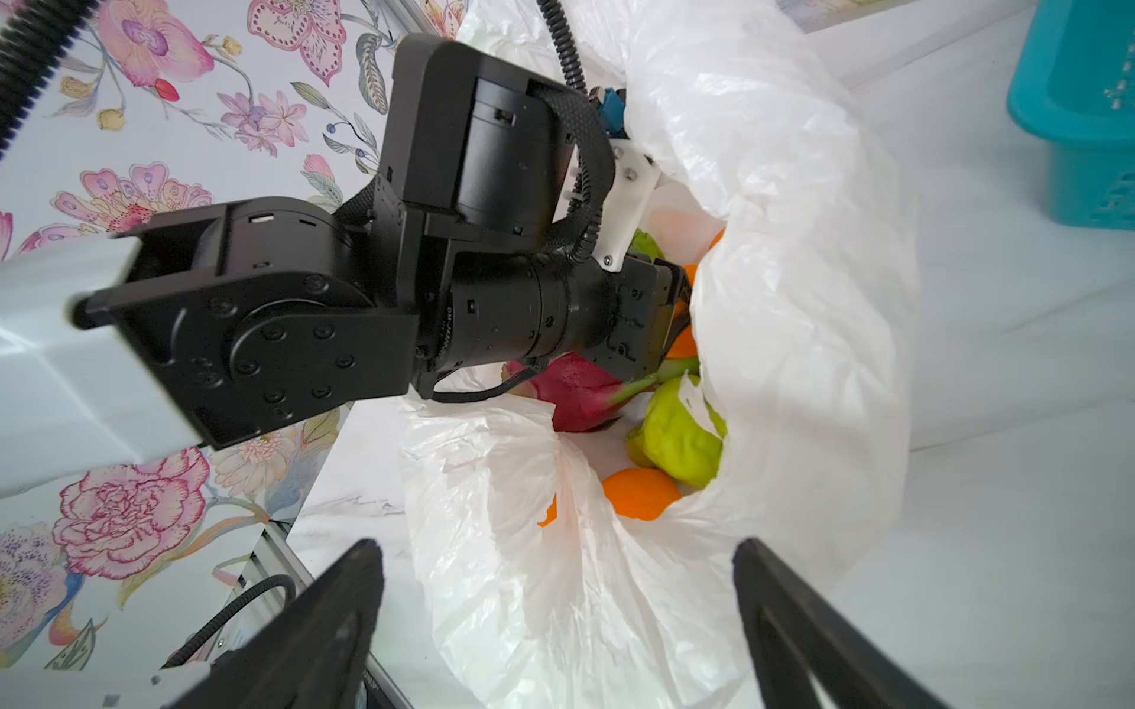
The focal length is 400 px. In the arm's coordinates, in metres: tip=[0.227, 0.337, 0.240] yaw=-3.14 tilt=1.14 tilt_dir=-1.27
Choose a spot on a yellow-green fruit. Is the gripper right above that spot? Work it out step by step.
Yellow-green fruit: at (683, 449)
Spot straight below the gripper: (738, 592)
Error right in the image ≈ -0.003 m
Error up in the image ≈ 0.072 m
Image right, in the arm's axes = (cos(yaw), sin(yaw)) = (cos(-3.14), sin(-3.14)) = (-1.000, -0.002)
Image up, in the arm's axes = (-sin(yaw), cos(yaw)) = (0.002, -1.000)
Move = error right · image right + error up · image up = -0.003 · (-1.000, -0.002) + 0.072 · (0.002, -1.000) = (0.003, -0.072) m
New position = tip + move = (0.227, 0.337) + (0.003, -0.072) = (0.230, 0.265) m
Length of the move = √(0.003² + (-0.072)²) = 0.072 m
Lined up (within 0.02 m)? 0.072 ≥ 0.02, so no
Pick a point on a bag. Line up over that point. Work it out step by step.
Bag: at (585, 611)
Spot straight below the gripper: (738, 592)
Error right in the image ≈ -0.042 m
Error up in the image ≈ -0.009 m
Image right, in the arm's axes = (cos(yaw), sin(yaw)) = (cos(-3.14), sin(-3.14)) = (-1.000, -0.002)
Image up, in the arm's axes = (-sin(yaw), cos(yaw)) = (0.002, -1.000)
Move = error right · image right + error up · image up = -0.042 · (-1.000, -0.002) + (-0.009) · (0.002, -1.000) = (0.042, 0.009) m
New position = tip + move = (0.227, 0.337) + (0.042, 0.009) = (0.269, 0.346) m
Length of the move = √(0.042² + 0.009²) = 0.043 m
Lined up before moving (within 0.02 m)? 0.043 ≥ 0.02, so no
